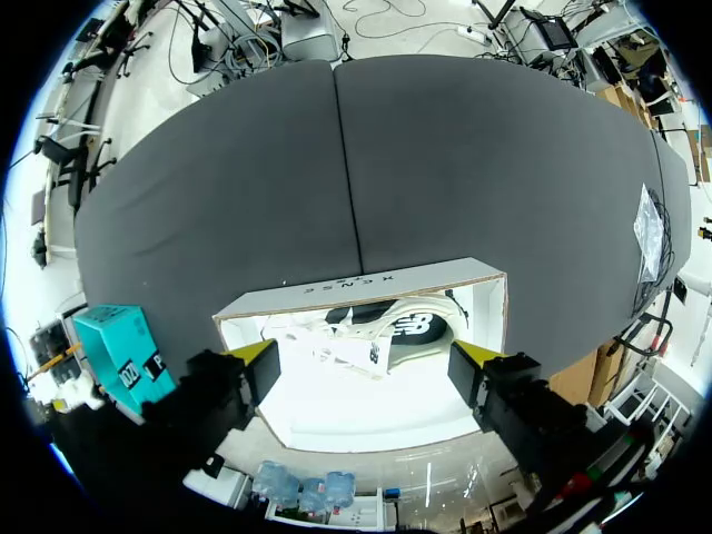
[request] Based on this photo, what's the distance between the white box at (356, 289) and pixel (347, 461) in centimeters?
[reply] about 34.3 cm
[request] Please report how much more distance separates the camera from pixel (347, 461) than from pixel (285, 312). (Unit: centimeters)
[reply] about 6.5 cm
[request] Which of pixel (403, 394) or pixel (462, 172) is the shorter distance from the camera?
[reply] pixel (462, 172)
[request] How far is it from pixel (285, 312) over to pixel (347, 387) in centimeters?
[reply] about 21.0 cm
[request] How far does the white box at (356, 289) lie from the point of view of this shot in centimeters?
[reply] about 29.0 cm
